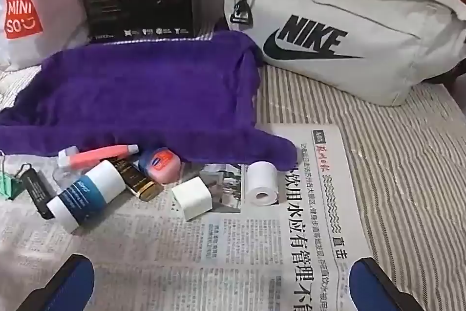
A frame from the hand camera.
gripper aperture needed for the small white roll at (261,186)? 3.0 cm.
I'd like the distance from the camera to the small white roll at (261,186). 26.4 cm.
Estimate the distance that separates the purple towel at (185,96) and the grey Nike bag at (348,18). 24.1 cm.
